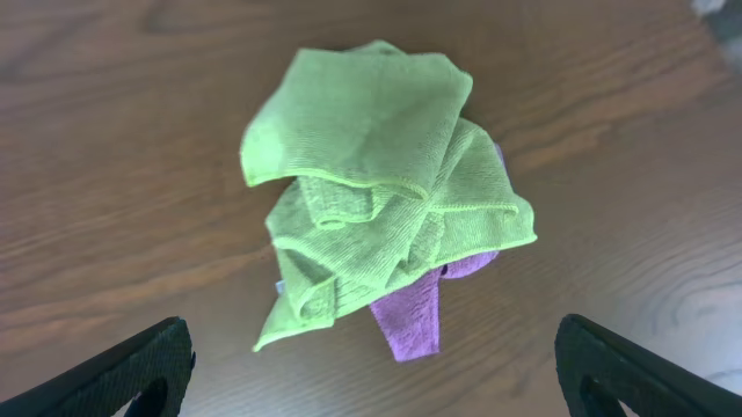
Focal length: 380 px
Right now, the cloth at (400,203) is 18.0 centimetres from the gripper tips.
